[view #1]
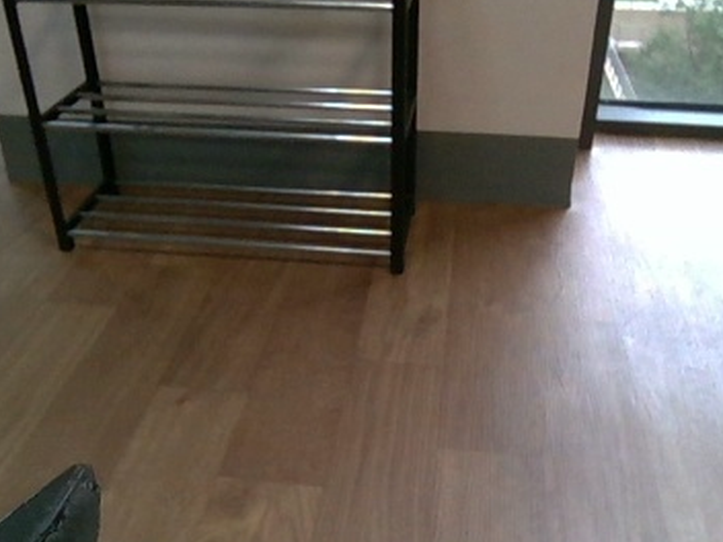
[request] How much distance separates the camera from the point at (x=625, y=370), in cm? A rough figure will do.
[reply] ~94 centimeters
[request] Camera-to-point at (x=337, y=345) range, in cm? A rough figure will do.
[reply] ~98 centimeters
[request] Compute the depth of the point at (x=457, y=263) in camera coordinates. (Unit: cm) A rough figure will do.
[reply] ~115 centimeters
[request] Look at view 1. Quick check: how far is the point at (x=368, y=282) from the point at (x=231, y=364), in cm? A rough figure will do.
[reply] ~25 centimeters
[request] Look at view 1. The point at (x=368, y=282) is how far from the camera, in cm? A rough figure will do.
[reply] ~111 centimeters
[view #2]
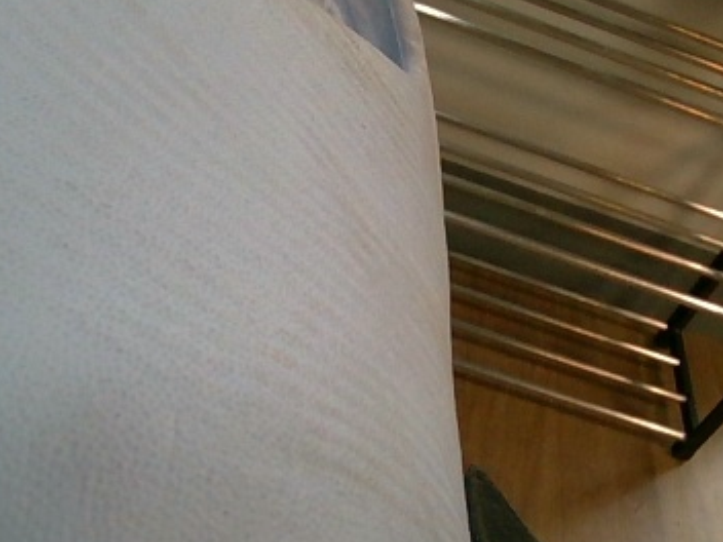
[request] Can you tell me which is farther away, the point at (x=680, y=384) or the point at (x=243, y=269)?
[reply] The point at (x=680, y=384)
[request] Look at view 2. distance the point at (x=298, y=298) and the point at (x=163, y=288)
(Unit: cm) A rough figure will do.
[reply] ~1 centimeter
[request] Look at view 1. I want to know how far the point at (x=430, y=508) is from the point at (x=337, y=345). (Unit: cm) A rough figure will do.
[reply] ~27 centimeters
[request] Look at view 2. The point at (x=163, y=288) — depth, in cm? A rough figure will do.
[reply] ~6 centimeters
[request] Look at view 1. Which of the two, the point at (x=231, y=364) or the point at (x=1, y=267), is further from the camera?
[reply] The point at (x=1, y=267)
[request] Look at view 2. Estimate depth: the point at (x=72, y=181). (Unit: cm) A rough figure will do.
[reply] ~6 centimeters
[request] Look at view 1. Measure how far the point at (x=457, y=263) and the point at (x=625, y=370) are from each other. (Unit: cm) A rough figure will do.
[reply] ~30 centimeters
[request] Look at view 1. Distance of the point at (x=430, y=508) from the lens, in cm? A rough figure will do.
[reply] ~76 centimeters
